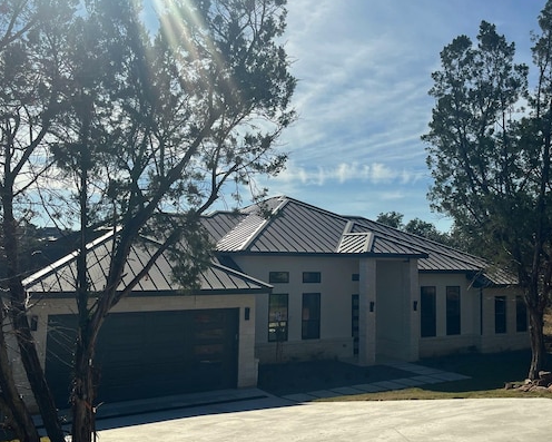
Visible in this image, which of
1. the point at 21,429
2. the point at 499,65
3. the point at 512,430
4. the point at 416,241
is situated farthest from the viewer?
the point at 416,241

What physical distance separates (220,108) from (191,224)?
1.98m

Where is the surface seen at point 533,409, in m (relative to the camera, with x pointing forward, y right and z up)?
(11.52, 5.22, -3.81)

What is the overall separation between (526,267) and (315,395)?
839 cm

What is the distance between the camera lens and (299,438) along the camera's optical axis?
10.2 metres

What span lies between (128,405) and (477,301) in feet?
54.4

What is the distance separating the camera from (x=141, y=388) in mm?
14959

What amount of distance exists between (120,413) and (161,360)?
7.11 feet

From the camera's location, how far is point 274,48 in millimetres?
9287

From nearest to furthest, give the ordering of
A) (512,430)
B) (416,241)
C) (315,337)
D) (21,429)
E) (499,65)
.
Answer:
(21,429) < (512,430) < (499,65) < (315,337) < (416,241)

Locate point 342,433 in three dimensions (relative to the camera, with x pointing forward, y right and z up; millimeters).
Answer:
(10341, 1209, -3889)

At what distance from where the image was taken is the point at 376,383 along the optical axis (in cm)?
1792

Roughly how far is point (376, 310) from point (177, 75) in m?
17.3

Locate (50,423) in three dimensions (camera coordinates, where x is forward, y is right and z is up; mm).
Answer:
(8004, -3242, -2909)

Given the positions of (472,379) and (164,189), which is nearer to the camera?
(164,189)

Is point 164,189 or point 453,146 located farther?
point 453,146

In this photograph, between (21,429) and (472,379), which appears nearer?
(21,429)

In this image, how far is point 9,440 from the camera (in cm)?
1133

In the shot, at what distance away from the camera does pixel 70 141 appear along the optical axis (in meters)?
7.87

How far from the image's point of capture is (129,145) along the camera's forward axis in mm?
8397

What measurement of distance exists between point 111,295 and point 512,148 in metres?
13.5

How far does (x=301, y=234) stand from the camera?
22.6 metres

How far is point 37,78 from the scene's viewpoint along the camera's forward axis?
299 inches
